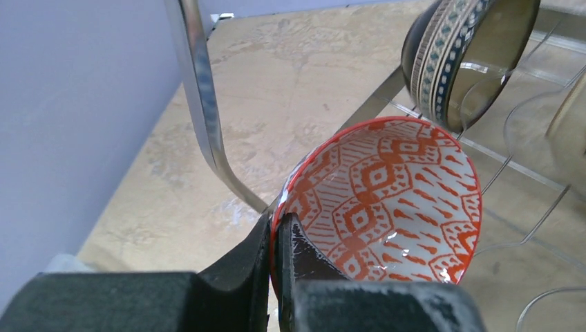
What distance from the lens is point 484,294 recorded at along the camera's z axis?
0.222 meters

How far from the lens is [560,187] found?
237 millimetres

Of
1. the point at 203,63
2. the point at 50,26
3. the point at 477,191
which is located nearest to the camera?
the point at 203,63

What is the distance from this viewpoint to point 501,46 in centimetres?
23.8

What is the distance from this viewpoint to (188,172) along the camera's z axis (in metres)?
0.398

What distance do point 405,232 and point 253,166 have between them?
22.3cm

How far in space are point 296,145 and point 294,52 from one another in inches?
6.57

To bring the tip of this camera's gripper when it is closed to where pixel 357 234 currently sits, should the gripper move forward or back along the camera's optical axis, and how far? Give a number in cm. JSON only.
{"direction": "forward", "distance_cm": 2.7}

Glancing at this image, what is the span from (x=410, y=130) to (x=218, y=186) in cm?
26.3

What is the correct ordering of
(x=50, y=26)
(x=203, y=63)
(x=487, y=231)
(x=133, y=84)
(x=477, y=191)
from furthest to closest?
1. (x=133, y=84)
2. (x=50, y=26)
3. (x=487, y=231)
4. (x=477, y=191)
5. (x=203, y=63)

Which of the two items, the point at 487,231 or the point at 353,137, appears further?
the point at 487,231

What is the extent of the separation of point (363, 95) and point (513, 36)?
0.152 metres

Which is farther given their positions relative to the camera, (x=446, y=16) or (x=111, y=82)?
(x=111, y=82)

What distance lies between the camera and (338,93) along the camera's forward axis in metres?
0.368

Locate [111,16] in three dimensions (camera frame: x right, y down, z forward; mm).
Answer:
(-279, -229, 440)

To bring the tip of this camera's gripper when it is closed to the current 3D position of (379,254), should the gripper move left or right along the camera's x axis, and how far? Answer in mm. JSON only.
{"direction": "right", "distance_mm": 56}

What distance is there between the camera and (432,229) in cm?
17.3

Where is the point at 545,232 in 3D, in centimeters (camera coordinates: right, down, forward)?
(19.2, 4.9, 22.7)

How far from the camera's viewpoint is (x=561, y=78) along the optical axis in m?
0.277

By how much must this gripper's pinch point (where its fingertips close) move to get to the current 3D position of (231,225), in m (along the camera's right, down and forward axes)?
(-0.067, 0.038, 0.185)

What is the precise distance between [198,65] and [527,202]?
26.7cm

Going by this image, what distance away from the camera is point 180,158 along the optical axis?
16.45 inches

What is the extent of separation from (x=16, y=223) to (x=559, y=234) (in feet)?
1.902

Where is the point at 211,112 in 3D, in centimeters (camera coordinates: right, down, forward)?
(-4.6, -3.0, 15.9)

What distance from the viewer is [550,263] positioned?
0.217m

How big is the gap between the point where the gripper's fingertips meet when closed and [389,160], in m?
0.072

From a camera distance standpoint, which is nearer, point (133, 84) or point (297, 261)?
point (297, 261)
